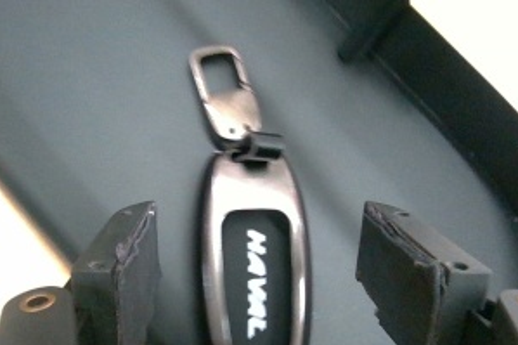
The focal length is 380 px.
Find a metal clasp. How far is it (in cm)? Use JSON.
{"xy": [231, 106], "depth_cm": 15.8}
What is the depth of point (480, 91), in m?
0.15
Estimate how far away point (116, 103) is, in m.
0.15
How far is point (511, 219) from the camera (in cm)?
16.5
